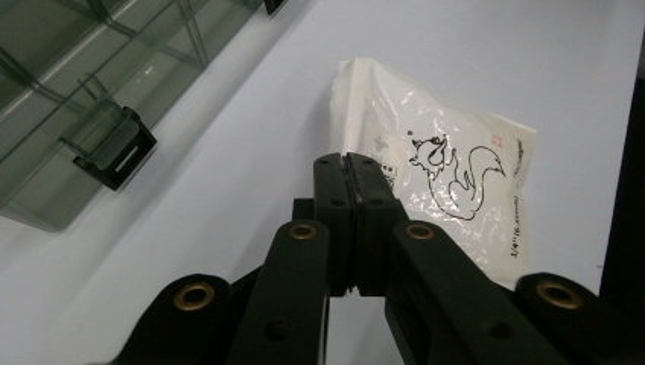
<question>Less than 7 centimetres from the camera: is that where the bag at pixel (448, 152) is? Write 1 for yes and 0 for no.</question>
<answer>0</answer>
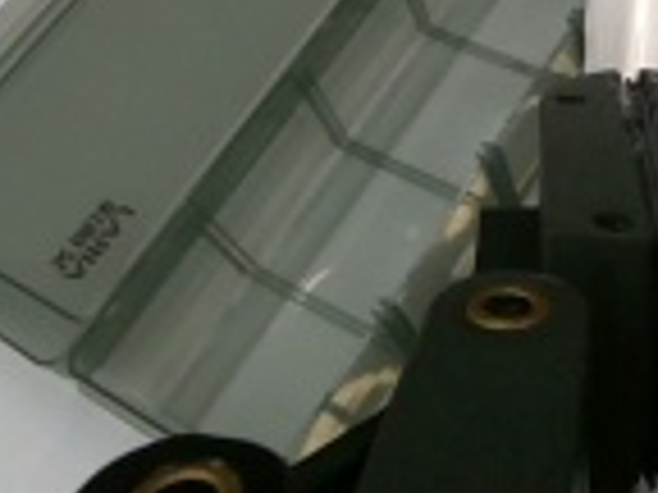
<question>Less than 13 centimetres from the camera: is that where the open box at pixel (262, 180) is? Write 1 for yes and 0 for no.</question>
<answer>0</answer>
